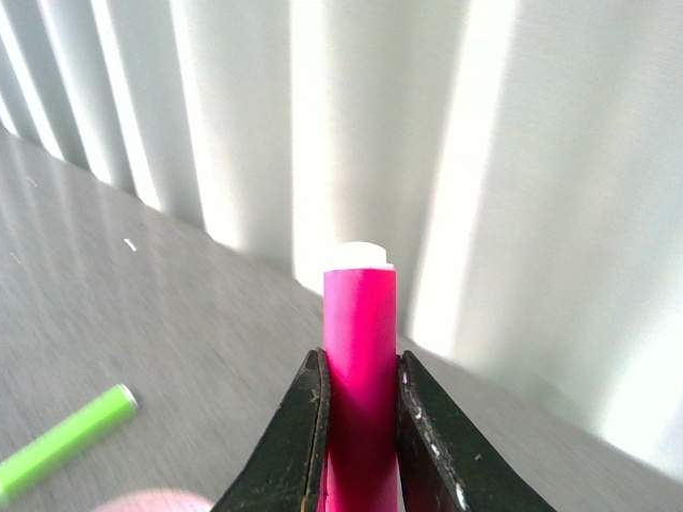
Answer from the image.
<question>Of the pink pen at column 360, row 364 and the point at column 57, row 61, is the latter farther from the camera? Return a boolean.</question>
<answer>true</answer>
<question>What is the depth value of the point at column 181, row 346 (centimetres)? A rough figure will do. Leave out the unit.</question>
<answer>44</answer>
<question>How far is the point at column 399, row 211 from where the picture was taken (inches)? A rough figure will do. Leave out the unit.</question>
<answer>17</answer>
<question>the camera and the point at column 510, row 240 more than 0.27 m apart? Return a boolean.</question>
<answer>true</answer>
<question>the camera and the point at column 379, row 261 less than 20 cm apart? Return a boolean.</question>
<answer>true</answer>
